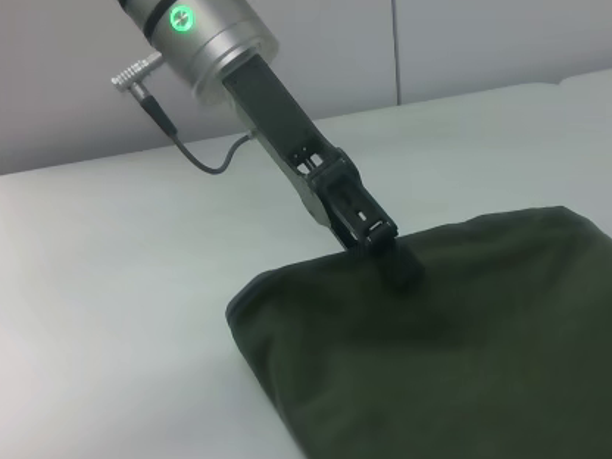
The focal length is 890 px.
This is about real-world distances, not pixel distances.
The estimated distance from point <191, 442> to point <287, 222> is 0.250 meters.
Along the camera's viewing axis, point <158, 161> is 0.809 meters out.
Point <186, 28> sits 0.484 meters from the camera.
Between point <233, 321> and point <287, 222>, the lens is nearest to point <233, 321>.
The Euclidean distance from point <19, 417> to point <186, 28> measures 0.222 meters.
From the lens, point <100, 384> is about 0.495 meters away.
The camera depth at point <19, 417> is 0.476 meters.
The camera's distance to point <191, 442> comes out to 0.439 meters.
